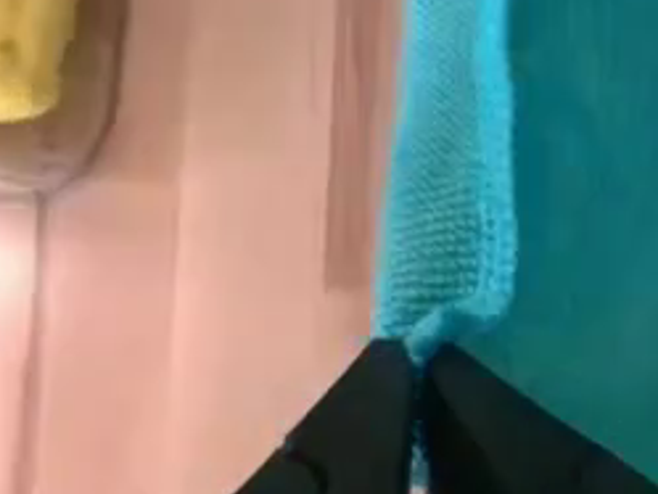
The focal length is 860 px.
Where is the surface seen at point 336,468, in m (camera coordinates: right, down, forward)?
(0.001, 0.018, 0.071)

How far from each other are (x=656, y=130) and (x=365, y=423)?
0.125m

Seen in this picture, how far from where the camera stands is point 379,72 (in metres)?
0.215

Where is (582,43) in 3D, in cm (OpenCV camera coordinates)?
(5.5, -4.4, 18.3)

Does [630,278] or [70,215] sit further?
[70,215]

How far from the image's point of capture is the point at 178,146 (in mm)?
237

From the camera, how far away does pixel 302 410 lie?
0.215 meters

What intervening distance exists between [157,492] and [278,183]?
0.088 metres

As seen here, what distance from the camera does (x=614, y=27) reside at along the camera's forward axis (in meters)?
0.183

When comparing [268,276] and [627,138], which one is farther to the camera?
[268,276]

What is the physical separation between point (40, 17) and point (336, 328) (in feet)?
0.363

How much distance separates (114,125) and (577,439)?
0.196 metres

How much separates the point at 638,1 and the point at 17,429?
20.1cm

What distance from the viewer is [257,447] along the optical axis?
0.219 m

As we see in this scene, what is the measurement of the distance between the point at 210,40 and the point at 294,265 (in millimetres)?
68

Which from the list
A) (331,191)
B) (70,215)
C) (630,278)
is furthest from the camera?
(70,215)

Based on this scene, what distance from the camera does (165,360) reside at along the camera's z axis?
9.14 inches

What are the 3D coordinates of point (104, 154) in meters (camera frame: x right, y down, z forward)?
(-0.065, -0.027, 0.247)

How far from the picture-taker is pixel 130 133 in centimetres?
24.4

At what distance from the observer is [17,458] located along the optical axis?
0.817ft

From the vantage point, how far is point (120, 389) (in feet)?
0.777

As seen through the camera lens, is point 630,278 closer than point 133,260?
Yes

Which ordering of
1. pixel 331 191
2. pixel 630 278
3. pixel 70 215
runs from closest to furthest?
pixel 630 278 < pixel 331 191 < pixel 70 215
